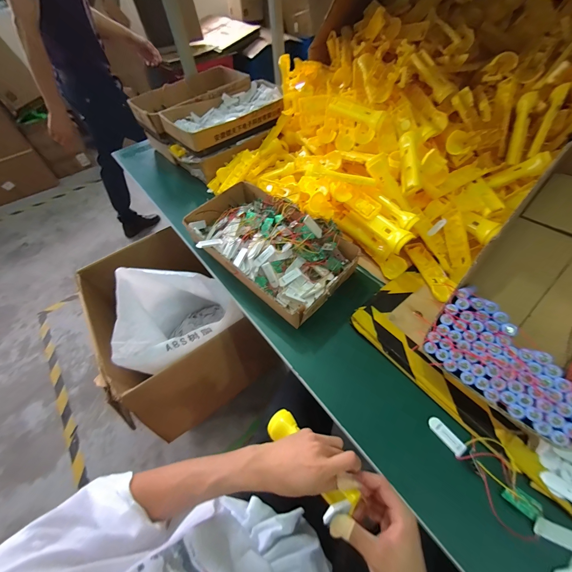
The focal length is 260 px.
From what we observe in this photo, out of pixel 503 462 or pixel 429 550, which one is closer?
pixel 503 462

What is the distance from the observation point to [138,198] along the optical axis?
1.745 m

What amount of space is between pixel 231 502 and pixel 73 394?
119.9 centimetres

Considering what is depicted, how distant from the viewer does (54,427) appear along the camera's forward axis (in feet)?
3.861

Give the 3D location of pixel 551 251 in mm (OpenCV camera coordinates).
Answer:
(452, -58, 443)

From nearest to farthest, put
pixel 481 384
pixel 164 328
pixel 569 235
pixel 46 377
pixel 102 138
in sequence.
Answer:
pixel 481 384, pixel 569 235, pixel 164 328, pixel 46 377, pixel 102 138

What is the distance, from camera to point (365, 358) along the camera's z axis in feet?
1.647

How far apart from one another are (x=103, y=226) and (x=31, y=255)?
1.643 feet

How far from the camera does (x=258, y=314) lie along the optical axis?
1.903ft

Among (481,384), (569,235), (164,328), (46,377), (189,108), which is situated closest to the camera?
(481,384)

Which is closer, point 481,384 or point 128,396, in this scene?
point 481,384

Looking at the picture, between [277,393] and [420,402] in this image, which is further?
[277,393]

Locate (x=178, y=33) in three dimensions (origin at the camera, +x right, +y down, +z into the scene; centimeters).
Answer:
(-39.0, -91.6, 94.4)

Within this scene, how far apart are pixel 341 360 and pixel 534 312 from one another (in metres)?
0.331

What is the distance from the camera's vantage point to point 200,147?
788 mm

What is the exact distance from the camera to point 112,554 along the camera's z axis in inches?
10.22

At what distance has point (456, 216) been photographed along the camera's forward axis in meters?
0.563

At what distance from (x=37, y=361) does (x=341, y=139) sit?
1.775m

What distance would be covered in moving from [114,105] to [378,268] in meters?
1.764

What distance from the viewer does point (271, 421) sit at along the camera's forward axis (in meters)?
0.434

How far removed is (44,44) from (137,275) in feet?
3.521

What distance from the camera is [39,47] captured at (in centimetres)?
101.5

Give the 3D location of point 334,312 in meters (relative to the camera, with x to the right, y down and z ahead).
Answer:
(0.103, 0.056, 0.554)
